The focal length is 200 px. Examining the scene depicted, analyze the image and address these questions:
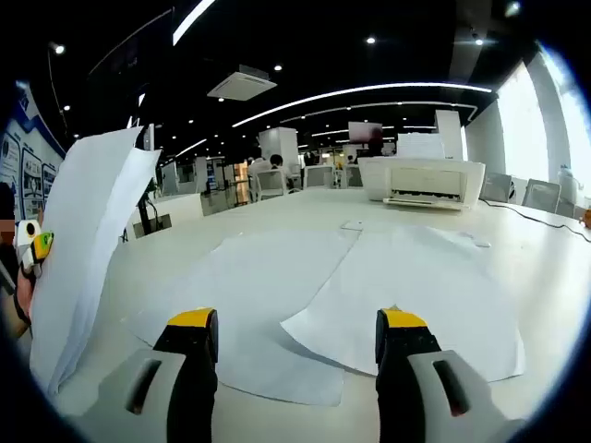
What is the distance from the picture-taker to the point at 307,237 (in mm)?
337

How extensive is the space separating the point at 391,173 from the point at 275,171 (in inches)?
92.17

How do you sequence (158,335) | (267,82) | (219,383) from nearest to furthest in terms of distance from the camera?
(219,383)
(158,335)
(267,82)

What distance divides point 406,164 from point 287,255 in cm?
47.2

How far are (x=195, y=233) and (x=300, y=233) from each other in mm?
253

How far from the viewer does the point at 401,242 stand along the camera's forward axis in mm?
273

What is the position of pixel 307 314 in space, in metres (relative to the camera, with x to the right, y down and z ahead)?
(0.010, 0.075, 0.150)

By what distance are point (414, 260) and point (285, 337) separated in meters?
0.184

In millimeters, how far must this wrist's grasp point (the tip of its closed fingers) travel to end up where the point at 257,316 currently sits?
55

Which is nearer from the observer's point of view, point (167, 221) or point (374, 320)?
point (374, 320)

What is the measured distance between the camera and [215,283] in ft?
0.670

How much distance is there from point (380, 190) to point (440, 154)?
380 mm

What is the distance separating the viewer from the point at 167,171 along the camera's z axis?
3.120 m

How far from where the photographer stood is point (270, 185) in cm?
288.3

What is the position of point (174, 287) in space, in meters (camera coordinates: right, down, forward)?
(-0.147, 0.076, 0.193)

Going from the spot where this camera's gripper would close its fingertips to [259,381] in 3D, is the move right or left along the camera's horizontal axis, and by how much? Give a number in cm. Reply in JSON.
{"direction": "left", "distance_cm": 3.3}

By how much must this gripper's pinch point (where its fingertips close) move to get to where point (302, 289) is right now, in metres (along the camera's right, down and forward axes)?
(-0.005, 0.010, 0.060)

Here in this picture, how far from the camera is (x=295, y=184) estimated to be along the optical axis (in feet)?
9.785

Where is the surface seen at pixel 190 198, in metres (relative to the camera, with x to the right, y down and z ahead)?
(-1.047, -0.255, 1.728)

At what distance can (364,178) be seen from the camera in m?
0.601

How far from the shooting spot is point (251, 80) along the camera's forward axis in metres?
2.452

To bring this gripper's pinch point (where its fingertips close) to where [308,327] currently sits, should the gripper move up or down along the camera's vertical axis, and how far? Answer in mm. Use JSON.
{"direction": "down", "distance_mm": 24}

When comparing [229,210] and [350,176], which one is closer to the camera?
[229,210]

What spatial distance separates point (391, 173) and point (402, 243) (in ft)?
1.192

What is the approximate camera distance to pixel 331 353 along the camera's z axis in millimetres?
107

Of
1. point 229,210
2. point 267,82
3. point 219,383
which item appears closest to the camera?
point 219,383

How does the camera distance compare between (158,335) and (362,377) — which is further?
(158,335)
